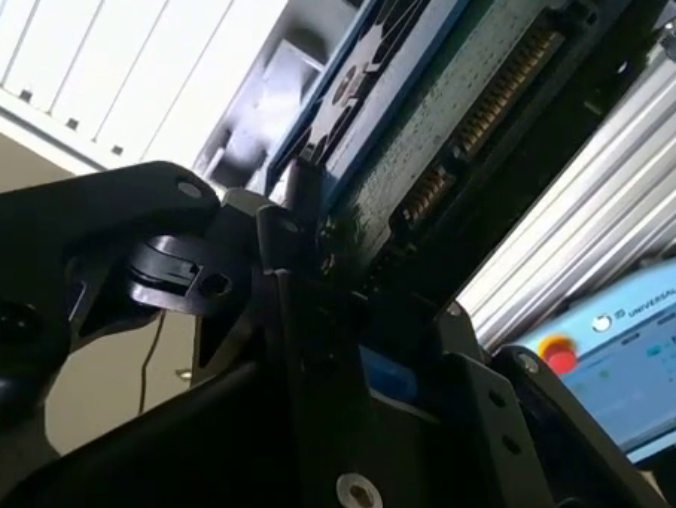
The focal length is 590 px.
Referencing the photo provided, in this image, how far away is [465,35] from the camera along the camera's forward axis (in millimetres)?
118

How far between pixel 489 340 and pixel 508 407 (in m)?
0.51

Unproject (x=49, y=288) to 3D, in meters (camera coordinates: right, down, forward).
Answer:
(-0.037, 0.004, 0.075)

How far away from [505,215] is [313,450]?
0.194 ft

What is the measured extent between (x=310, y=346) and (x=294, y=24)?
1.285 feet

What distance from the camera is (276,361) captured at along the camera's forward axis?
3.34 inches

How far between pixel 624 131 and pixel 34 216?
494 mm

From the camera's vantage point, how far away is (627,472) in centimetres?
10.0

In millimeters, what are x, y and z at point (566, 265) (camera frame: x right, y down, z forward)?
(210, 11, 547)

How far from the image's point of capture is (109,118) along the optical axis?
474 millimetres

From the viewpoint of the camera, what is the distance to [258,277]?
10.6cm

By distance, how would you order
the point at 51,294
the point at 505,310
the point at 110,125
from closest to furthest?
the point at 51,294, the point at 110,125, the point at 505,310

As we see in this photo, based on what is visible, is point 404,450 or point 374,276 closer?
point 404,450

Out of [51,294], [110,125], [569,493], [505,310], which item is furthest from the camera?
[505,310]

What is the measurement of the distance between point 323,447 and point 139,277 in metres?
0.05

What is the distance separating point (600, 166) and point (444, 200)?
0.44 meters

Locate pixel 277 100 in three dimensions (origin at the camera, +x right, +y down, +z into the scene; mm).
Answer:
(-47, -119, 454)

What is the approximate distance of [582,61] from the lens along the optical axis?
97 millimetres

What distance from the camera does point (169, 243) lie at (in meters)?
0.10

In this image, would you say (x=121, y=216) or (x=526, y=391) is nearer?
(x=121, y=216)

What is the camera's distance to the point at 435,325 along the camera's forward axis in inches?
4.71

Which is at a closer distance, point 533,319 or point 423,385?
point 423,385

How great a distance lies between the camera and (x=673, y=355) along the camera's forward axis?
22.56 inches
